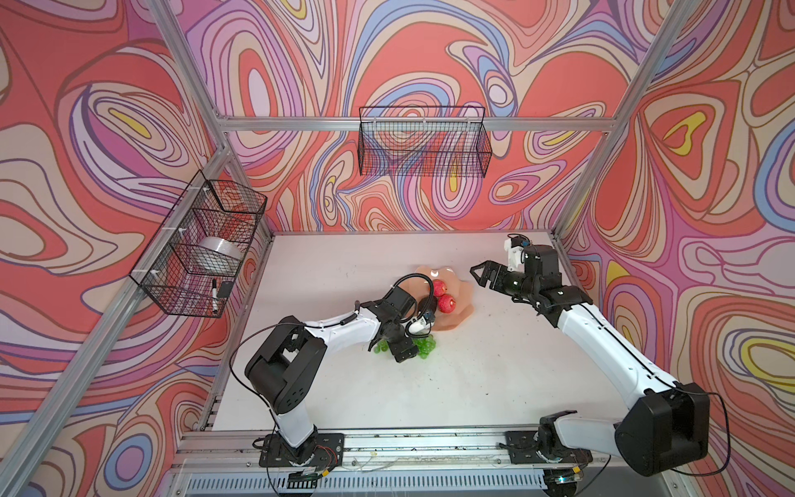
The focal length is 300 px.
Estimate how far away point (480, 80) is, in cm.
86.5
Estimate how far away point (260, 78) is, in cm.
84.2
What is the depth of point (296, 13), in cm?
74.2
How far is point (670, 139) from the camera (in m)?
0.763
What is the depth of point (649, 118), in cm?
83.2
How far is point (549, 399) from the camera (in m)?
0.839
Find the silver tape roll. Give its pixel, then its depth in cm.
(230, 251), 74.5 cm
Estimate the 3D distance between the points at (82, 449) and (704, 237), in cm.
128.8
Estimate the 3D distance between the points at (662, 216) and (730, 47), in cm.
35.8
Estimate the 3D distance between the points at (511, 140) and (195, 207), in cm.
95.1
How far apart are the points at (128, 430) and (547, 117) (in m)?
1.320
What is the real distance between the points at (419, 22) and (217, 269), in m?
0.802
